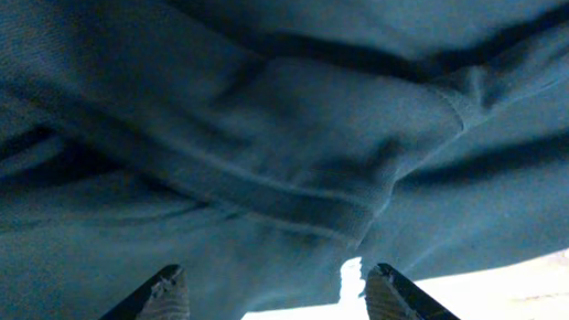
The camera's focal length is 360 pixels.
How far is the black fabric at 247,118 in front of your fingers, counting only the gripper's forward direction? 75 mm more.
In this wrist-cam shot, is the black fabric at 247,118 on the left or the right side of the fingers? Left.
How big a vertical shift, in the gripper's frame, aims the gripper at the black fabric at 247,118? That's 19 mm up, gripper frame.
